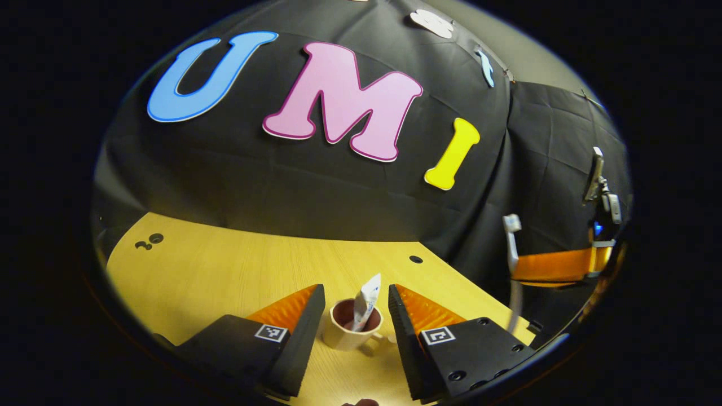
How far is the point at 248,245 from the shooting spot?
410 mm

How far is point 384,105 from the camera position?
39.7 cm

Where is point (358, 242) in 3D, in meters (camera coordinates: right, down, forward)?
(-0.015, 0.139, 0.634)

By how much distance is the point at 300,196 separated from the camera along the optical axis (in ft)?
1.488

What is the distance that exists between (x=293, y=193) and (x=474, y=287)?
2.289 ft

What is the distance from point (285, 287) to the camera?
1.067ft

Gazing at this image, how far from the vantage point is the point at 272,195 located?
42.1 cm

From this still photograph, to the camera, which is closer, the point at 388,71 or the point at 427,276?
the point at 388,71

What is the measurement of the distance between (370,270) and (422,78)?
666 mm

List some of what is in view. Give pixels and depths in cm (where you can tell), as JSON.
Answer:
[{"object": "cup", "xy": [348, 335], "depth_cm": 18.9}, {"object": "toothpaste", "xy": [366, 301]}]

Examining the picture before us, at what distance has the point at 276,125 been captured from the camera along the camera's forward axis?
1.083 feet

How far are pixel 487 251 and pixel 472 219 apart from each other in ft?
0.666

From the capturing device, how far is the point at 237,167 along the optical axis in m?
0.345

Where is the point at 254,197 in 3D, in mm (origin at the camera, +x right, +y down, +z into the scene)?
(-277, -32, 402)

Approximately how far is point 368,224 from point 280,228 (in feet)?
0.929

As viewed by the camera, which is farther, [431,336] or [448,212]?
[448,212]

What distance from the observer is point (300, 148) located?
384mm

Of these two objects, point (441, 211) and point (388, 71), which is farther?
point (441, 211)
